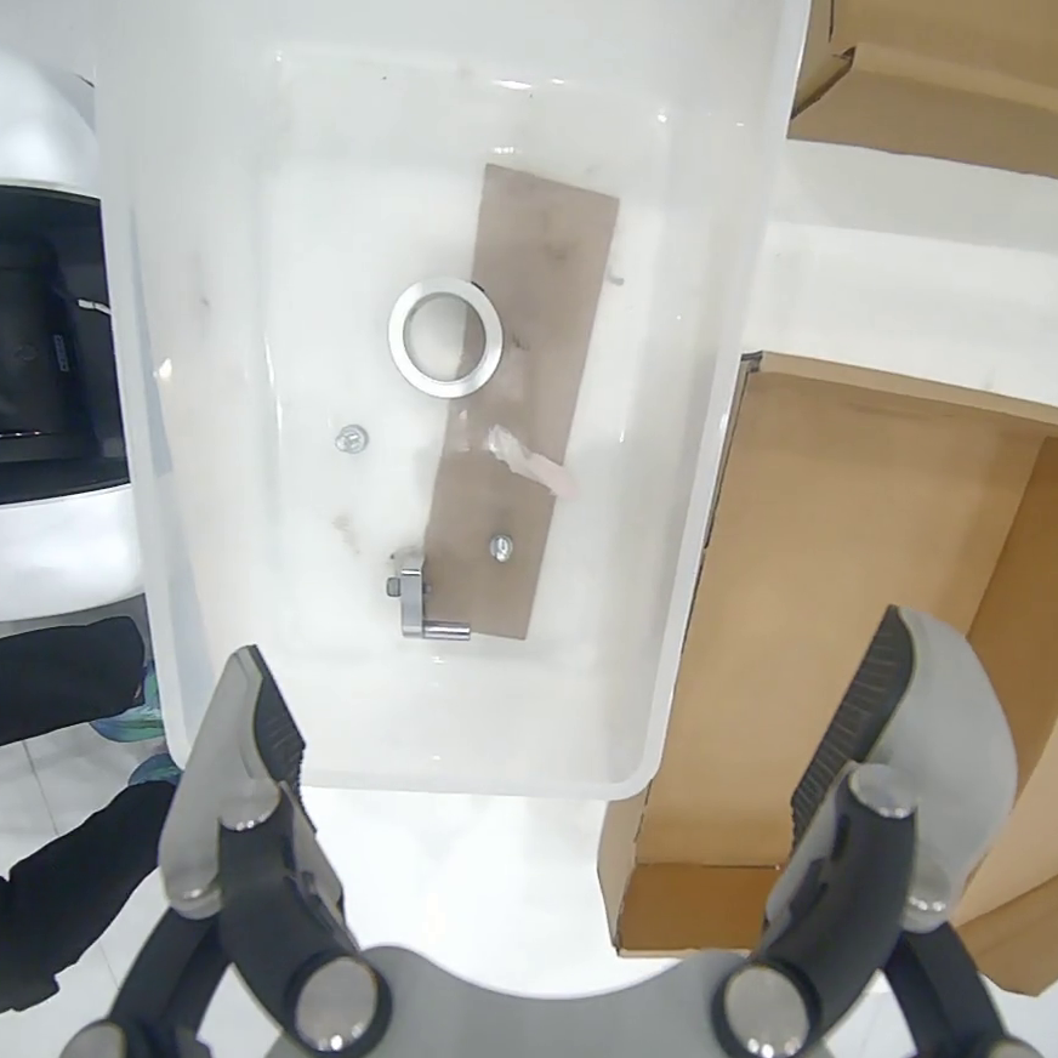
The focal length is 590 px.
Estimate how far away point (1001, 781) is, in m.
0.08
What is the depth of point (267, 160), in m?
0.23
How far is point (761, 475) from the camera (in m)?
0.30
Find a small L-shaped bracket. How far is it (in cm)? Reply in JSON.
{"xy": [414, 604], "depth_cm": 28.2}
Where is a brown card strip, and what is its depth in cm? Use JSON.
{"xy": [528, 400], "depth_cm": 27.6}
